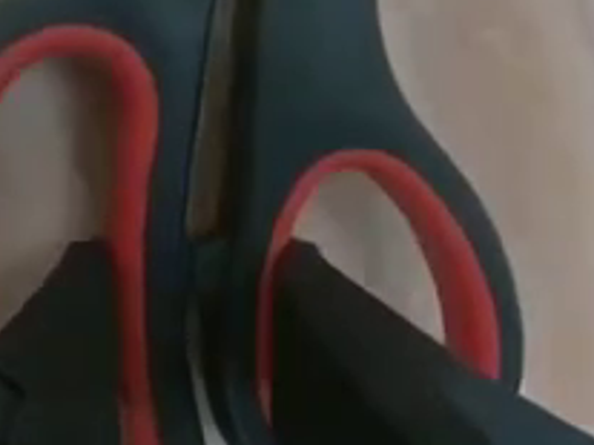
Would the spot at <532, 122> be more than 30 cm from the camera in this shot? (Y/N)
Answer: N
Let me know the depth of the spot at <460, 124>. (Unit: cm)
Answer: 13.3
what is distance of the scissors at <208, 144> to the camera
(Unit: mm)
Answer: 107
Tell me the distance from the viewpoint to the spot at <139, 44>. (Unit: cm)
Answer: 9.7
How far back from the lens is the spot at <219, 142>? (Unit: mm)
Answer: 107
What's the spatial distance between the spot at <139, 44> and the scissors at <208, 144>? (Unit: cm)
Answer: 1.5
